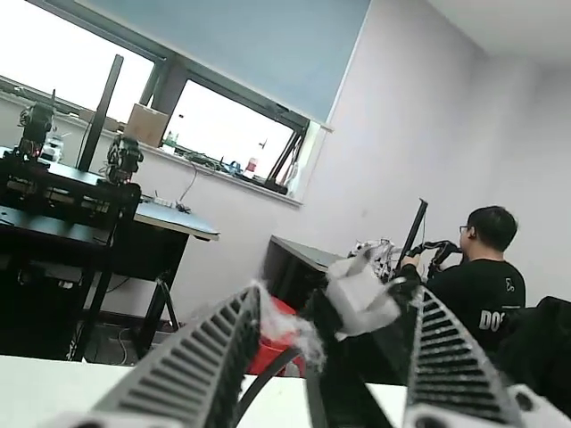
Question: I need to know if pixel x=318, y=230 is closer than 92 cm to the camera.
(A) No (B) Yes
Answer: (A) No

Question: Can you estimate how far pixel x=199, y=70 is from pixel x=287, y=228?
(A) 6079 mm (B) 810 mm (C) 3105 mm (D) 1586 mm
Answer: (B) 810 mm

